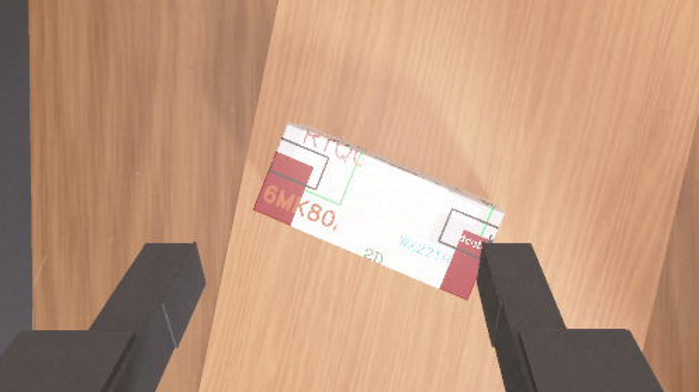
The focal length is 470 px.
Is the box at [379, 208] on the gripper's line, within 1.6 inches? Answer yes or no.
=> No
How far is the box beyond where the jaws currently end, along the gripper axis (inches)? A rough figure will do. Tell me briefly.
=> 4 inches forward.
